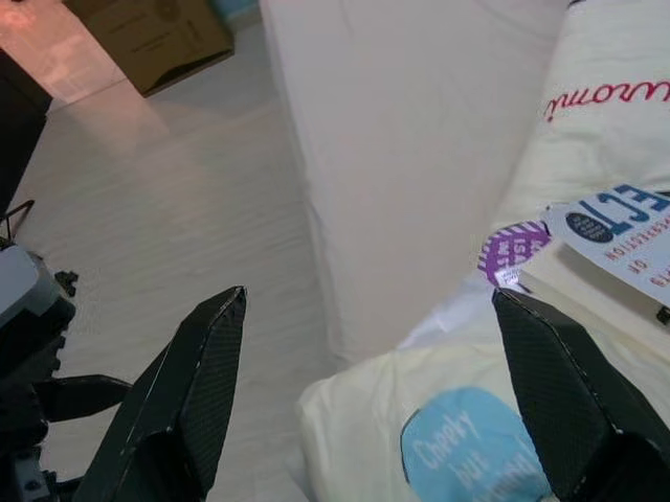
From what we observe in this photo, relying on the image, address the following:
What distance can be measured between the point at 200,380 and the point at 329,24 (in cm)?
92.2

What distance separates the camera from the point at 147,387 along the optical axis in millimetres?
74

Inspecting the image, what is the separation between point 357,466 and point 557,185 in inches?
12.43

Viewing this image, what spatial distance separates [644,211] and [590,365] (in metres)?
0.307

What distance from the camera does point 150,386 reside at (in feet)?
0.243

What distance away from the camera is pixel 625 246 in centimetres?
29.4

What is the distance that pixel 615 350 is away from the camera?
266mm

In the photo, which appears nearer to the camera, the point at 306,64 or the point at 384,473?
the point at 384,473

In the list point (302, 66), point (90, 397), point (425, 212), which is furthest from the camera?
point (302, 66)

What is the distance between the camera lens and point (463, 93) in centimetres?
60.6

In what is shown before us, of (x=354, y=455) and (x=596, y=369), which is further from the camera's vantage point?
(x=354, y=455)

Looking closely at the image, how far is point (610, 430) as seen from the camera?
0.067m

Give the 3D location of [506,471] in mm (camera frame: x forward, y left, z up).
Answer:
(229, -93, -124)

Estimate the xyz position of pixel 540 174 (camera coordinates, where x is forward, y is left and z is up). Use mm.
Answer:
(434, -210, 71)

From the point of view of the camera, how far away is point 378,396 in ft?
0.953

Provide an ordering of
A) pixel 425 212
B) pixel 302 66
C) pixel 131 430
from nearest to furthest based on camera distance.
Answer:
pixel 131 430 → pixel 425 212 → pixel 302 66

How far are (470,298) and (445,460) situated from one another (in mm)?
144

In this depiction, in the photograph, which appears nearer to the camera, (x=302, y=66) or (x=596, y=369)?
(x=596, y=369)

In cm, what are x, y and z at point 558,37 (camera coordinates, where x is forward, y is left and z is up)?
(62.5, -32.9, 30.4)

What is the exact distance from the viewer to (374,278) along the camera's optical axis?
0.484 metres

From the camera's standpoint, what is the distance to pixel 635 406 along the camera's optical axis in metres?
0.068

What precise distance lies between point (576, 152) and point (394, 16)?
0.546 metres
